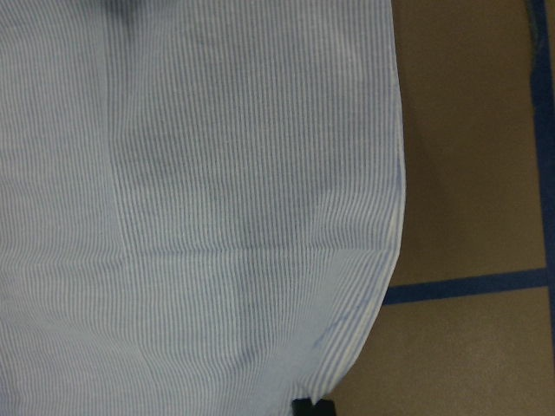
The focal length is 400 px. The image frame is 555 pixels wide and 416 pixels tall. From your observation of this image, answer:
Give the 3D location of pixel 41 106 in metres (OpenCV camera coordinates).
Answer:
(-0.130, -0.055, 0.220)

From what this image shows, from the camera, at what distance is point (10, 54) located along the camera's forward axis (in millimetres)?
220

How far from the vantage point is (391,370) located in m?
0.220

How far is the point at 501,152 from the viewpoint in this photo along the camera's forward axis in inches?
7.72

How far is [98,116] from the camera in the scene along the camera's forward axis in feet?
0.706

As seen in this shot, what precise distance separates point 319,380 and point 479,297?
101 mm

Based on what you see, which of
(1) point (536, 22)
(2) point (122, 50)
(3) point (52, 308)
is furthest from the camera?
(3) point (52, 308)

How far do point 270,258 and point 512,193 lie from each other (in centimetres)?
12.5

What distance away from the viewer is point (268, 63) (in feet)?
0.656

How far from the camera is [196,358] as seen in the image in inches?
8.83

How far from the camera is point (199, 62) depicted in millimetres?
202

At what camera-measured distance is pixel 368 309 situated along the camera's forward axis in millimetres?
180

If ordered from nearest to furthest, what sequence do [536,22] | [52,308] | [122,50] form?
[536,22]
[122,50]
[52,308]

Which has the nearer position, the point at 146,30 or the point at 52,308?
the point at 146,30

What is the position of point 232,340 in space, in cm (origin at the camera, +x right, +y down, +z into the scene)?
(-2.5, 7.3, 21.8)

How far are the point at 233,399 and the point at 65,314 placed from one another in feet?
0.357

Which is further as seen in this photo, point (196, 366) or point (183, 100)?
point (196, 366)

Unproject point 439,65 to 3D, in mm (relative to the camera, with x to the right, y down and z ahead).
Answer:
(78, -69, 194)

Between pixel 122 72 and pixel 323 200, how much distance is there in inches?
4.92

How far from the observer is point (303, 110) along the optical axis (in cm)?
20.1

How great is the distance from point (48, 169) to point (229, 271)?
11.7 cm

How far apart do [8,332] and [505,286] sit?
0.285m

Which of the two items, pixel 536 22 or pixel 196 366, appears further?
pixel 196 366
